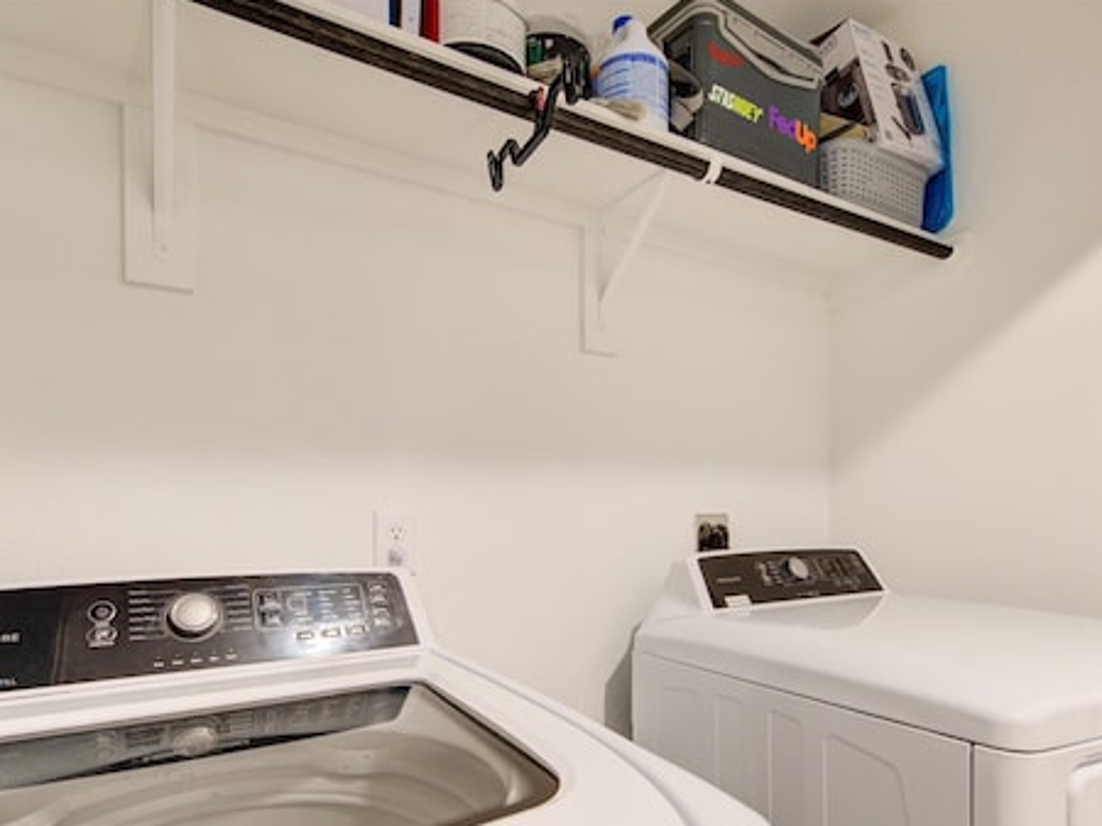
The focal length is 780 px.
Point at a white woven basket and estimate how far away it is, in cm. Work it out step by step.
Pixel: (873, 180)
Endpoints: (821, 153), (922, 204)
Size in pixels = sqrt((922 - 821)^2 + (204 - 153)^2) = 113 px
Actual size: about 22.2 cm
Distance = focal length * actual size / size in pixels = 780 * 22.2 / 113 = 153.2 cm
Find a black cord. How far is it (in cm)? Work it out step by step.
Pixel: (542, 116)
Endpoints: (491, 182), (586, 60)
Size in pixels = sqrt((586 - 491)^2 + (182 - 60)^2) = 155 px
Actual size: about 22.1 cm
Distance = focal length * actual size / size in pixels = 780 * 22.1 / 155 = 111.2 cm
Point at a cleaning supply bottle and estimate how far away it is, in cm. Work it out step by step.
Pixel: (635, 72)
Endpoints: (615, 18), (657, 128)
Size in pixels = sqrt((657 - 615)^2 + (128 - 18)^2) = 118 px
Actual size: about 18.8 cm
Distance = focal length * actual size / size in pixels = 780 * 18.8 / 118 = 124.3 cm
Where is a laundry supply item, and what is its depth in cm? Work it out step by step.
Pixel: (880, 91)
Endpoints: (831, 30), (939, 167)
Size in pixels = sqrt((939 - 831)^2 + (167 - 30)^2) = 174 px
Actual size: about 34.1 cm
Distance = focal length * actual size / size in pixels = 780 * 34.1 / 174 = 152.9 cm
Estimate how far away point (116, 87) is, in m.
1.096
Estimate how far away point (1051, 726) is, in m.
0.862
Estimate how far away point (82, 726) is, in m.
0.858
